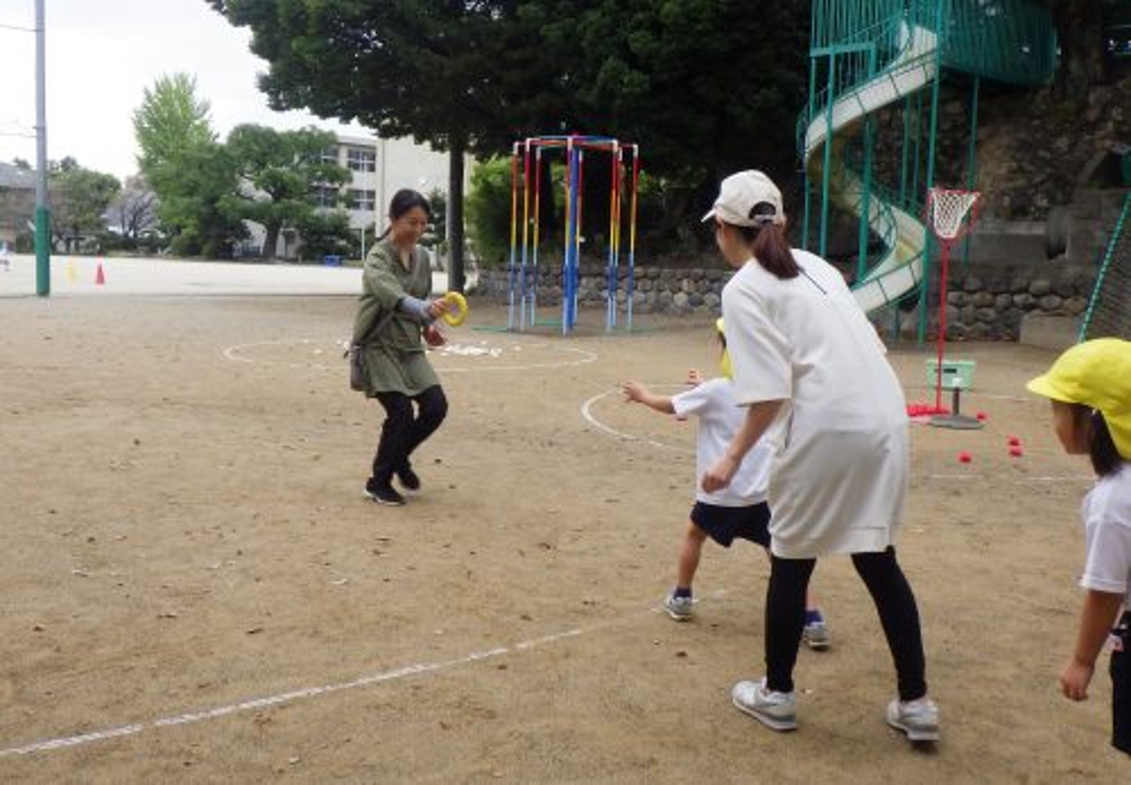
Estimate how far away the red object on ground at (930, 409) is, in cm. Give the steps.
Edge pixels: (907, 410), (948, 408)
True size ≈ 37.8 cm
Size in pixels = √((948 − 907)² + (410 − 408)²) = 41 px
Focal length ≈ 1150 px
Distance = focal length × true size / size in pixels = 1150 × 37.8 / 41 = 1060.2 cm
